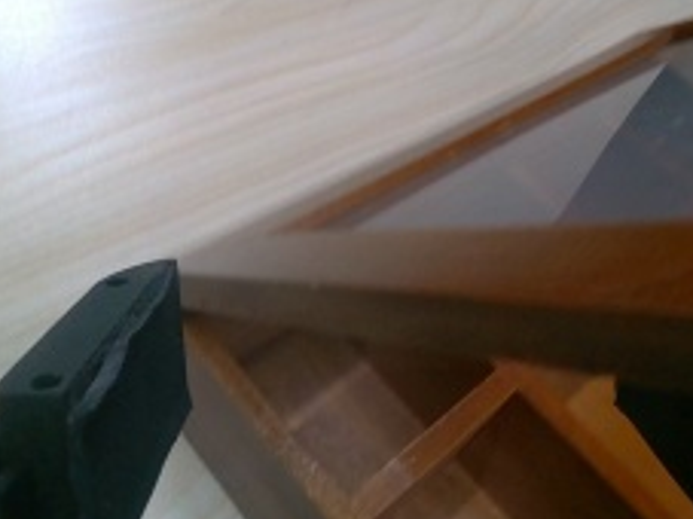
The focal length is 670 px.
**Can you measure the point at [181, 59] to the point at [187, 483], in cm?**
19.7 cm

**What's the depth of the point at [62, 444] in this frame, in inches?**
2.6 in

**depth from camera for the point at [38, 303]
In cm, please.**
21.2 cm

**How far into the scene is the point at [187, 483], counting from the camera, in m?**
0.189 m

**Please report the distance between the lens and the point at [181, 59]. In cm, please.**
30.5 cm

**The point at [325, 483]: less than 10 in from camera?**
yes

